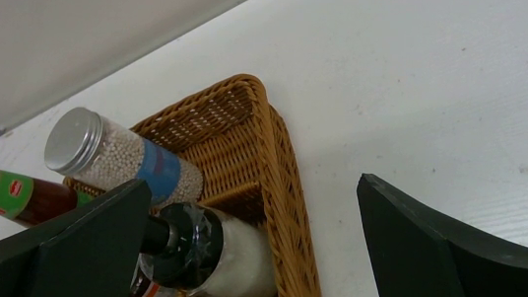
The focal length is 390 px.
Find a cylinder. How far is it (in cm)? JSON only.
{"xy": [121, 159], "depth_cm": 33.3}
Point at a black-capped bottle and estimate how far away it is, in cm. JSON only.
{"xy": [201, 251], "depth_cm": 25.2}
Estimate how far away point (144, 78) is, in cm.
60.3
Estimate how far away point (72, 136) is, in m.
0.316
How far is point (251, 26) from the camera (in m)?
0.519
